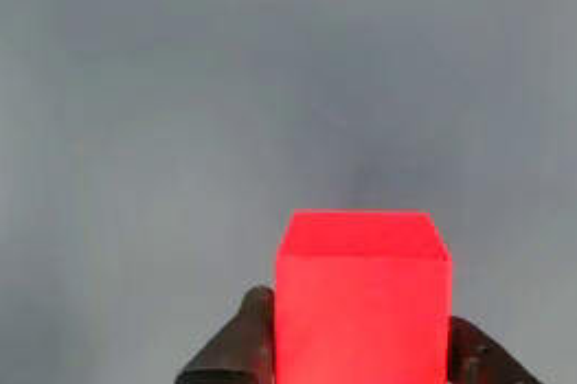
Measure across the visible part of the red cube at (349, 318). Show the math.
True size ≈ 3.5 cm
Endpoints: (274, 317), (447, 320)
Size in the image = √((447 - 274)² + (320 - 317)²) = 173 px
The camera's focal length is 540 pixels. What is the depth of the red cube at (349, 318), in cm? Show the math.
Distance from the camera = focal length · true size / size in the image = 540 · 3.5 / 173 = 10.9 cm
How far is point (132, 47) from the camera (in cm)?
15.7
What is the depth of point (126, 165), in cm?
16.1
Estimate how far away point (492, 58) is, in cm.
16.2
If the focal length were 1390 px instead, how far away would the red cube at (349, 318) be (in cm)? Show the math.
Distance from the camera = focal length · true size / size in the image = 1390 · 3.5 / 173 = 28.1 cm
